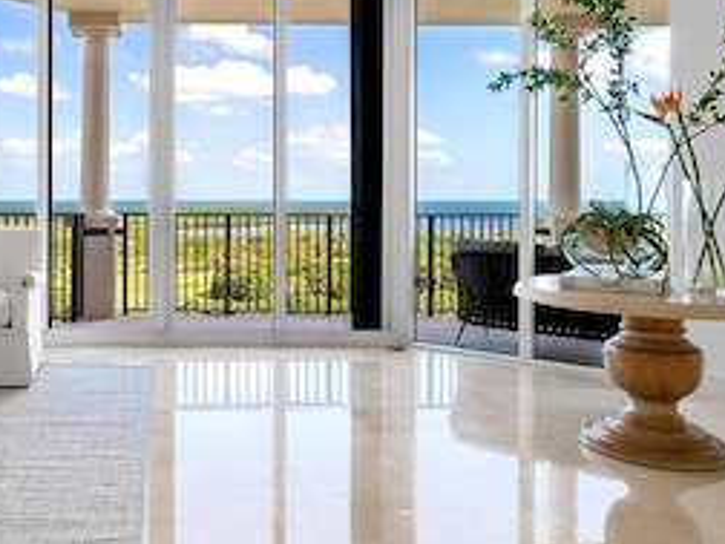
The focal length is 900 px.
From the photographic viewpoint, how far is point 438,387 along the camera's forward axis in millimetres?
5109

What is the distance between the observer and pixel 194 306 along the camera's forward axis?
6642 millimetres

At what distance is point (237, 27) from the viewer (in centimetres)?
620

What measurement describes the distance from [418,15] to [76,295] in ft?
10.6

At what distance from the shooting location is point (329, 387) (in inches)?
195

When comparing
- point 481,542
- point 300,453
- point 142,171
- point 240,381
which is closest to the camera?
point 481,542

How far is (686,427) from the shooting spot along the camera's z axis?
4.06 metres

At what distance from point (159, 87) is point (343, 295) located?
2.12 meters

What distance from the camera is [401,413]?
14.7 ft

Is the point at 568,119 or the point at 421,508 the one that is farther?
the point at 568,119

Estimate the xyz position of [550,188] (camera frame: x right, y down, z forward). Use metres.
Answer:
(1.12, -0.54, 6.00)

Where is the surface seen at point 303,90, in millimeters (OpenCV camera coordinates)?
(-433, -1280, 6318)

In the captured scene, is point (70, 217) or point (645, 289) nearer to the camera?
point (645, 289)

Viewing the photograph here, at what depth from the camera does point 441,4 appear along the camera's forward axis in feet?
20.9

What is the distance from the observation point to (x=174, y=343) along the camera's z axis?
19.6ft

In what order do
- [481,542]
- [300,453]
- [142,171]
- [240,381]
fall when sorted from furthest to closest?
1. [142,171]
2. [240,381]
3. [300,453]
4. [481,542]

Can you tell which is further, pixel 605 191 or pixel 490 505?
pixel 605 191

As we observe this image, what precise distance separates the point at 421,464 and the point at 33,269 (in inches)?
103

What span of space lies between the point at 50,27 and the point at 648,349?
13.6ft

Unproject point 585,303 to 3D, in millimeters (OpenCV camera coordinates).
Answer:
(799, 107, 3679)

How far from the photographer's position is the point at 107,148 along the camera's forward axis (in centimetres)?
631

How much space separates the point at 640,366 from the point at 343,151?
3.04 metres

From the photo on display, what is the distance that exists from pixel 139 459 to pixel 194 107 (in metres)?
3.26
